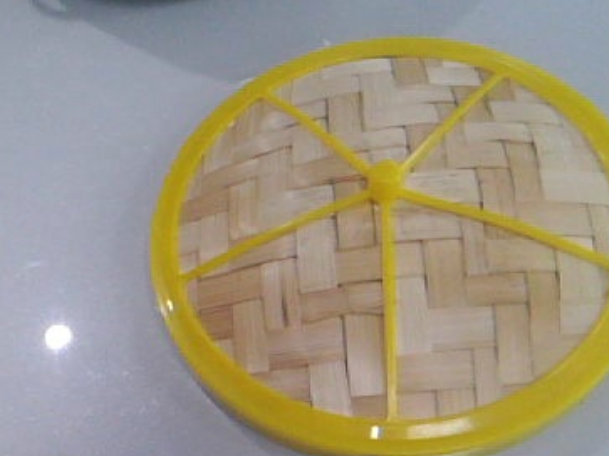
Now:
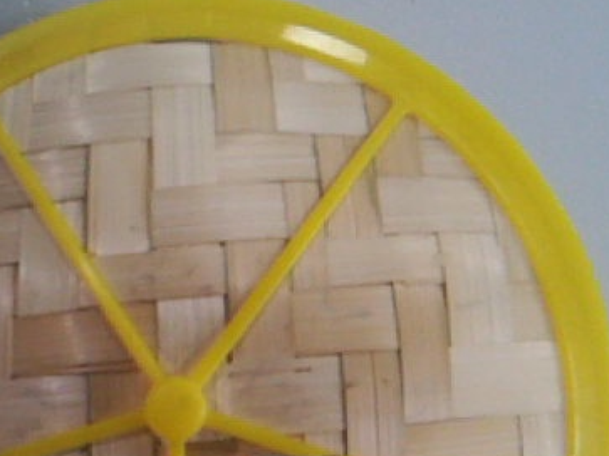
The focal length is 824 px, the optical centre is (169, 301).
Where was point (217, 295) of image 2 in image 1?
[403, 146]
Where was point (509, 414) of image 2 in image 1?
[580, 202]
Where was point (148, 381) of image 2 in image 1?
[367, 179]
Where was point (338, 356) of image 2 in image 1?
[473, 169]
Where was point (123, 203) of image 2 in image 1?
[347, 116]
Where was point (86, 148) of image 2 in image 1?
[325, 99]
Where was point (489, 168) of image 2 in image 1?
[553, 98]
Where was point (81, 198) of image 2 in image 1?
[324, 117]
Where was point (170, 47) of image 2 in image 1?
[368, 60]
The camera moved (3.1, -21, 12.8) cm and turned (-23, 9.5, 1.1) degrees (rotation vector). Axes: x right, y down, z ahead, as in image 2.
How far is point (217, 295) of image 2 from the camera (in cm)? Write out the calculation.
Same point in image 1: (403, 146)
Lens distortion: small
Without the rotation = (403, 146) rotated by (23, -9.5, -1.1) degrees = (280, -239)
Shift in y = -239 - 295 = -534 px
Pixels from centre = -239 - 301 = -540 px
Depth = (focal length × move down - pixels from centre × move ahead) / shift = (824 × (-21) - (-540) × 12.8) / (-534) = (-17304 - (-6912)) / (-534) = -10392 / (-534) = 19.5 cm
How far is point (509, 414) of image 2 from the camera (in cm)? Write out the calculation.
Same point in image 1: (580, 202)
Lens distortion: small
Without the rotation = (580, 202) rotated by (23, -9.5, -1.1) degrees = (458, -159)
Shift in y = -159 - 414 = -573 px
Pixels from centre = -159 - 301 = -460 px
Depth = (focal length × move down - pixels from centre × move ahead) / shift = (824 × (-21) - (-460) × 12.8) / (-573) = (-17304 - (-5888)) / (-573) = -11416 / (-573) = 19.9 cm
